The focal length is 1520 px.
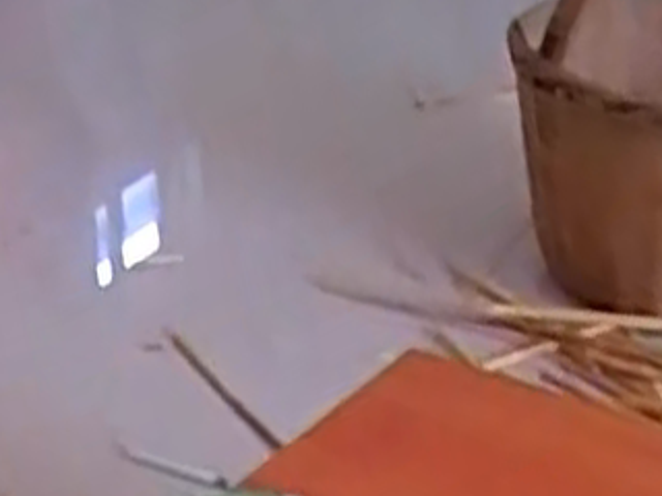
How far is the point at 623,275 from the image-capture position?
1.50 m

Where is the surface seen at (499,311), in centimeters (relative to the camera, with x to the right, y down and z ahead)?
(16.6, 6.2, 149.8)

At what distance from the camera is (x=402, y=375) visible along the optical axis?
945 millimetres

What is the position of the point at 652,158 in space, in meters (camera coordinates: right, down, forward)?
(0.296, -0.083, 1.406)

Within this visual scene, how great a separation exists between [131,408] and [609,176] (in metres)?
0.52

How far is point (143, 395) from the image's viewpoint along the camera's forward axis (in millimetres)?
1526

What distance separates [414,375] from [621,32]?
2.467ft

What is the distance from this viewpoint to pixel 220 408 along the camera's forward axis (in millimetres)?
1537

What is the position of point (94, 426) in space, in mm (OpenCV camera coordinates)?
(-233, 176, 1497)

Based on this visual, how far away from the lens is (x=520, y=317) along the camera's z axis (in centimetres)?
147.9

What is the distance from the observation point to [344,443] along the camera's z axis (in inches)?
35.16

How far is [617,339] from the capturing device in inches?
56.71

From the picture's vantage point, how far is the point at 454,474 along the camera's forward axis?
2.974 feet

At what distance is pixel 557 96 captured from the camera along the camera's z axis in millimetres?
1446

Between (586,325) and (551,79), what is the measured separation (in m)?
0.24

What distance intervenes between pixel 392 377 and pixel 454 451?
0.206ft
